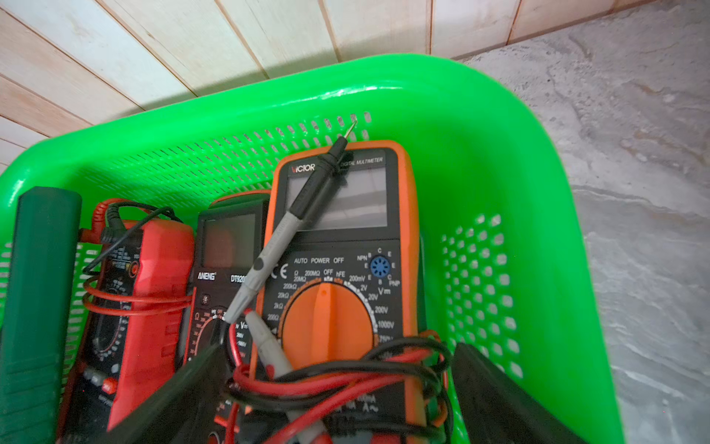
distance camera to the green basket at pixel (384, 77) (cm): 11.3
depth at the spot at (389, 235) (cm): 11.2
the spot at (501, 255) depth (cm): 9.6
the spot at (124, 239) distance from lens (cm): 16.9
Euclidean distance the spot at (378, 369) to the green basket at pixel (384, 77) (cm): 11.3
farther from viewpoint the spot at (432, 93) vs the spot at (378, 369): spot at (432, 93)
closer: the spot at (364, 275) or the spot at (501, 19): spot at (364, 275)
